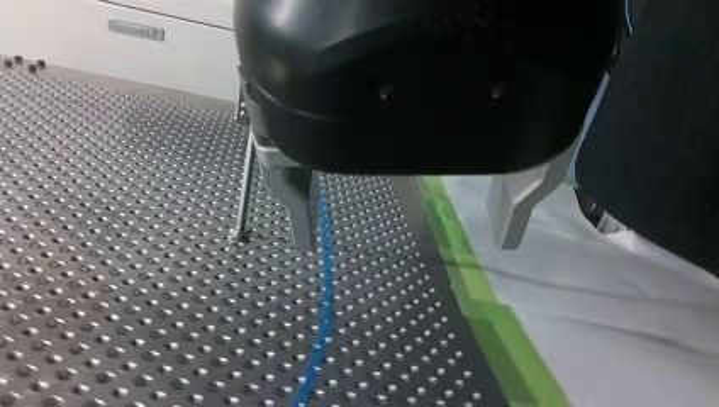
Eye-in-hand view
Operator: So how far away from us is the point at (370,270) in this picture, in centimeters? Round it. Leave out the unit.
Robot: 46
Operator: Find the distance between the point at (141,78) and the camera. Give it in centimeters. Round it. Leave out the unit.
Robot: 118
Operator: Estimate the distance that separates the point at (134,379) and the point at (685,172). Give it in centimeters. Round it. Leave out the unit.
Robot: 71
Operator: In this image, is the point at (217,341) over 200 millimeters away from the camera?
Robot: Yes
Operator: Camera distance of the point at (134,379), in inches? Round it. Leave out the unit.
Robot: 12
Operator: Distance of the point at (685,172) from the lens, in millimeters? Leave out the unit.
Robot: 696
